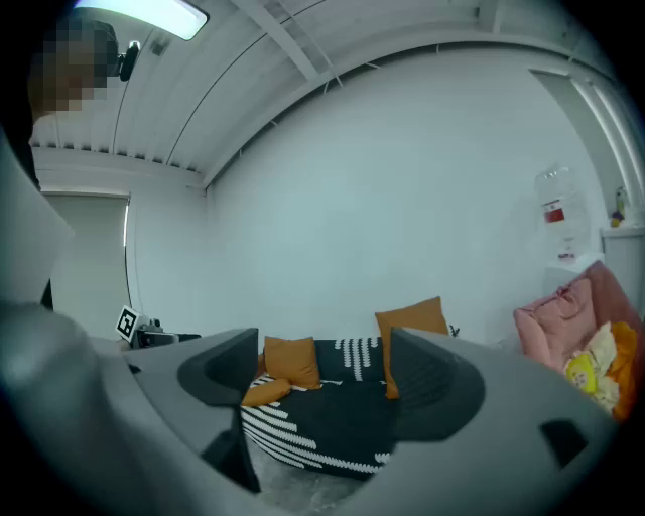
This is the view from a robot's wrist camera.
The range from the camera to the surface at (412,208) is 2.6 feet.
The surface at (371,161) lies at roughly 2.9 feet from the camera.
Between the surface at (335,178) and the surface at (192,266), the one that comes first in depth is the surface at (335,178).
